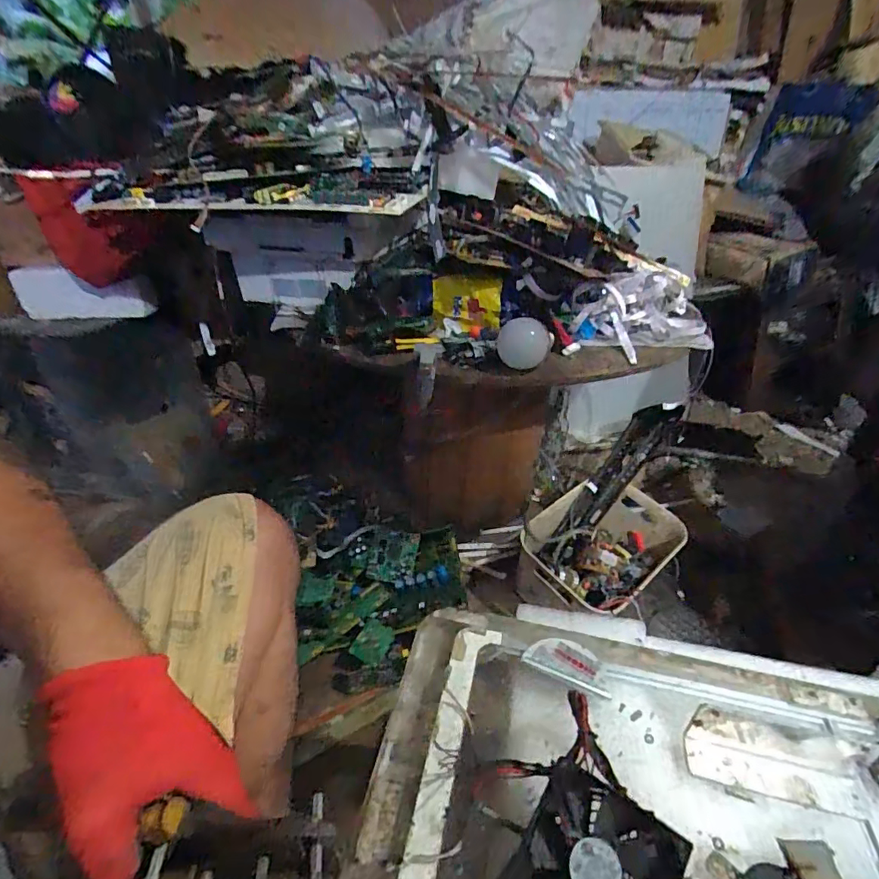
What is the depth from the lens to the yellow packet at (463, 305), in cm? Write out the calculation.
Edge pixels: (432, 301), (501, 301)
Real span across the line of sight ≈ 10.0 cm
Span in pixels = 501 − 432 = 69 px
Focal length ≈ 500 px
Depth = focal length × real span ÷ span in pixels = 500 × 10.0 ÷ 69 = 72.5 cm
